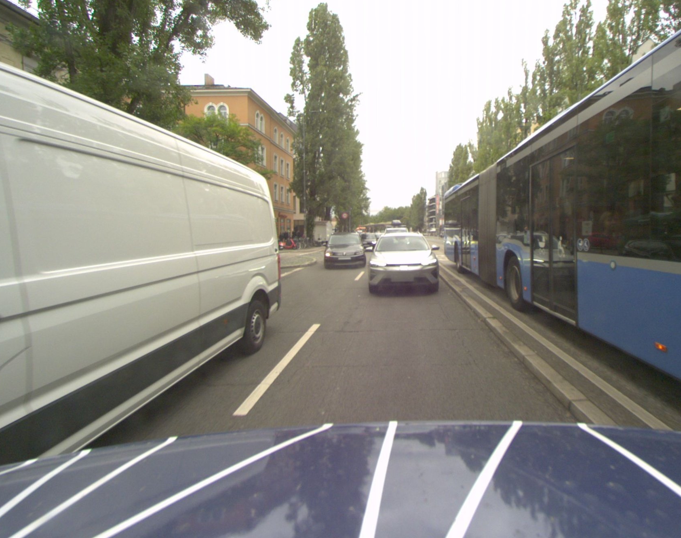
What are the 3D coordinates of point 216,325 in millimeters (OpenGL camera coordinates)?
(-1241, -575, -4152)

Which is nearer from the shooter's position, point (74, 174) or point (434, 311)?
point (74, 174)

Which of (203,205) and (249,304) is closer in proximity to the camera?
(203,205)

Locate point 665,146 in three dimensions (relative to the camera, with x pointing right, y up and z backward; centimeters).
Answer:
(435, 163, -421)

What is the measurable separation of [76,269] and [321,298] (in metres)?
7.34

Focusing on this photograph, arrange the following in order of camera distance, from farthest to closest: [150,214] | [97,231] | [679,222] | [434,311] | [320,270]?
1. [320,270]
2. [434,311]
3. [679,222]
4. [150,214]
5. [97,231]

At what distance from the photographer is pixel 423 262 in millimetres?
8865

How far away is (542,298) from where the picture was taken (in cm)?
537

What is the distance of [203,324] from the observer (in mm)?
3841

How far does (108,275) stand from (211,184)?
1.70 meters

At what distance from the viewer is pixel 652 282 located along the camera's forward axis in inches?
100

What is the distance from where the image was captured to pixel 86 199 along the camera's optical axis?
2.62 m

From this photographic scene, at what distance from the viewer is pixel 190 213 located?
3.77 meters

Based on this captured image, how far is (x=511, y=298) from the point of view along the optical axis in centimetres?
654

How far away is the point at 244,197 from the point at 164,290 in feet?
7.07

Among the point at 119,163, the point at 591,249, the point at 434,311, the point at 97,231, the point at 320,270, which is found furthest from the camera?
the point at 320,270

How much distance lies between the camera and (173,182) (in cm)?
358

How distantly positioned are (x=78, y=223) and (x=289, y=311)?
6.10m

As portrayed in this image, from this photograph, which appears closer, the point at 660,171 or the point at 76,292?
the point at 76,292

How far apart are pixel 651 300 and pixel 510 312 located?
3774mm

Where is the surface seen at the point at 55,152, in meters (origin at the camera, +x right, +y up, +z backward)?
(-1.67, 0.71, -2.43)

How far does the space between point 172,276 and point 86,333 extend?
96 centimetres

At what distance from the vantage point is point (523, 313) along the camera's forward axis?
604 cm
